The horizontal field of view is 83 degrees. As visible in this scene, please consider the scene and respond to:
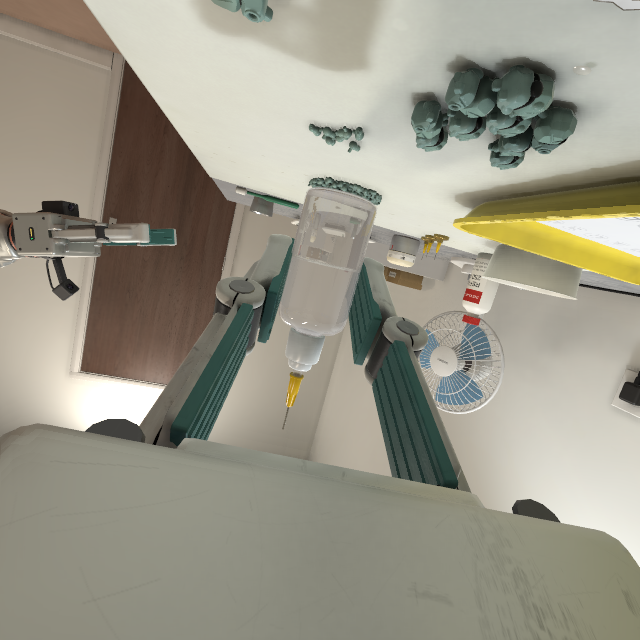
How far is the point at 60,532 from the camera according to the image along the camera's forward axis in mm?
39

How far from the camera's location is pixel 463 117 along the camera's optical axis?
0.526 feet

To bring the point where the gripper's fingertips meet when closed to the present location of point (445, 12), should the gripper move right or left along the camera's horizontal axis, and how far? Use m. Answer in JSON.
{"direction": "right", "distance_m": 0.039}

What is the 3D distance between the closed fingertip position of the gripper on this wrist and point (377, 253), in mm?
1318

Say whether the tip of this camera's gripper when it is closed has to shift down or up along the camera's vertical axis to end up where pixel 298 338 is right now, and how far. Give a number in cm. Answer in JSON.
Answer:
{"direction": "down", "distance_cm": 2.6}

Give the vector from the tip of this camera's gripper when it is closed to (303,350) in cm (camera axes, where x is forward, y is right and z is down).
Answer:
(-0.1, -0.8, 3.1)

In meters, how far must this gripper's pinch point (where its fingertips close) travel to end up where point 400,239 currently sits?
0.648

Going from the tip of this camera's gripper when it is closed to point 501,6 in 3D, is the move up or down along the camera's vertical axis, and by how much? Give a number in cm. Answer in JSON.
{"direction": "up", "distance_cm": 7.5}

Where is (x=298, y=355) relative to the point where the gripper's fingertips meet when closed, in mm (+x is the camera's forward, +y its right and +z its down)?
(0, -11, 34)

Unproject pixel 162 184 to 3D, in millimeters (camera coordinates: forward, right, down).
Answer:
(2310, -1008, -868)

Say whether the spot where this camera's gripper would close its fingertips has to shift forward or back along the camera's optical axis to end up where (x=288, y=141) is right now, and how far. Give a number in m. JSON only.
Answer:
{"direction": "forward", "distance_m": 0.125}

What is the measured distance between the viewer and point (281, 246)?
0.164 m

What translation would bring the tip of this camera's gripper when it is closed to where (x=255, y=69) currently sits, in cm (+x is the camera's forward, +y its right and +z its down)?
(1.4, -3.4, -11.2)

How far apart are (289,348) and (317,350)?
1.4cm

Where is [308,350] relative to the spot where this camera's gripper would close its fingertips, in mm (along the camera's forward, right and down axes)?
(0, -6, 31)

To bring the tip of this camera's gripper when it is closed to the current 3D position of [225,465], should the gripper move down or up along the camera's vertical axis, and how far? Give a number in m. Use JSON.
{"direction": "down", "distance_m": 0.037}

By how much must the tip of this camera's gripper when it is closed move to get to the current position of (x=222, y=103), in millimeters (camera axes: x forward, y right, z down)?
(76, -67, -132)

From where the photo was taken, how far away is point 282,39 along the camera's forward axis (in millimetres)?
152

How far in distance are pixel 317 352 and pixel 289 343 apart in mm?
14

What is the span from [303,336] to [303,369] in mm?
18
